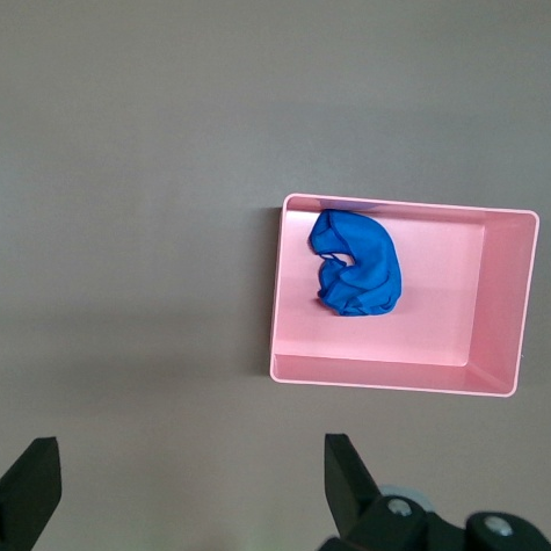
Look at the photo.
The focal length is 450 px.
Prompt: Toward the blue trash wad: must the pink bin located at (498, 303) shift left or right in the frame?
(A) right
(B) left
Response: (B) left

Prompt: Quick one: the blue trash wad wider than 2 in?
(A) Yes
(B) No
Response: (A) Yes

